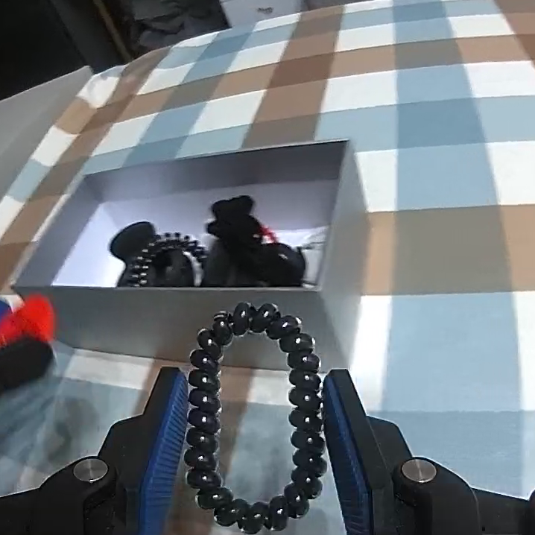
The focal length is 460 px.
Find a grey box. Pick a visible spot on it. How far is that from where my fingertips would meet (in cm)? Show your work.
Where the fingertips would meet: at (261, 389), depth ~ 12.9 cm
Grey box: at (303, 187), depth ~ 25.0 cm
Ahead = object depth - fingertip depth = 25.0 - 12.9 = 12.1 cm
Right of the fingertips ~ 2.4 cm
Down from the fingertips ~ -7.8 cm
Distance = sqrt(ahead**2 + right**2 + down**2) = sqrt(12.1**2 + 2.4**2 + (-7.8)**2) = 14.6 cm
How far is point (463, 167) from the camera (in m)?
0.27
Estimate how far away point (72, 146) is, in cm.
50.2
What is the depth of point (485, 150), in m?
0.27
